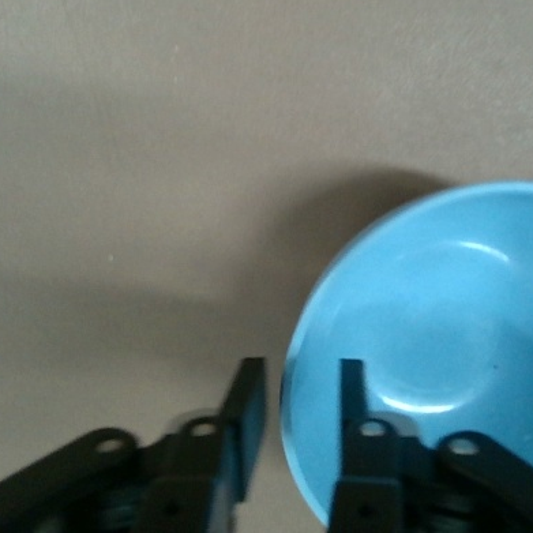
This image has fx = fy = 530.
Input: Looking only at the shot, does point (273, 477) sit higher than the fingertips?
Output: No.
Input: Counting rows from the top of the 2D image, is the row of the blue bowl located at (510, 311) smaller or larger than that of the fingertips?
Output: Smaller.
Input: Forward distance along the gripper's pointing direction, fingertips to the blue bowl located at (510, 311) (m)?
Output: Roughly 0.04 meters.
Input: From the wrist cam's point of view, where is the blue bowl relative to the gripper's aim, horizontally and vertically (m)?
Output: Right by 0.08 meters / up by 0.02 meters.
